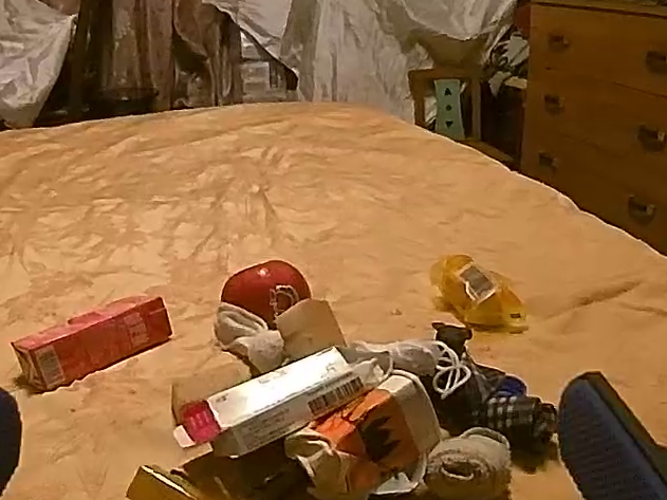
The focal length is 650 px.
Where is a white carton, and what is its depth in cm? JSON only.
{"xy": [288, 405], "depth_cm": 36.3}
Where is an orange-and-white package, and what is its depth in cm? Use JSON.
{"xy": [377, 431], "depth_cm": 35.3}
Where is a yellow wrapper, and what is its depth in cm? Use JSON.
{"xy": [480, 291], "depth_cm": 56.8}
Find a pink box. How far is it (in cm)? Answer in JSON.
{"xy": [94, 341], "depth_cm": 51.4}
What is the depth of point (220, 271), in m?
0.73
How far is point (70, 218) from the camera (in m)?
0.91
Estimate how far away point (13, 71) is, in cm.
210.9
